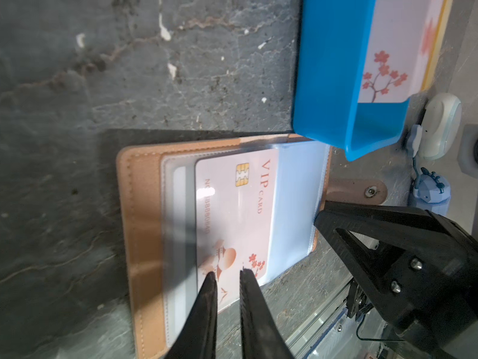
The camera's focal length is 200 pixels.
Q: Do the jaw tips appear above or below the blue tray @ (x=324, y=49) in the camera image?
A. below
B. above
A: A.
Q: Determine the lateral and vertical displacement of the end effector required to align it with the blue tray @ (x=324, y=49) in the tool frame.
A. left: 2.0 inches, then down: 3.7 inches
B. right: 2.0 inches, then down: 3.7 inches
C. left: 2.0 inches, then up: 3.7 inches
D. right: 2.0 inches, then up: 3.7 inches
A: D.
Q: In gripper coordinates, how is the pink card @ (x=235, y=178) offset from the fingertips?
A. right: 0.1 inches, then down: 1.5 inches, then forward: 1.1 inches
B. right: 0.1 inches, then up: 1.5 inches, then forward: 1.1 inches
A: B.
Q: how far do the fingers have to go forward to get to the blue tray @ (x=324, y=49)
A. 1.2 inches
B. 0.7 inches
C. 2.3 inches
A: C.
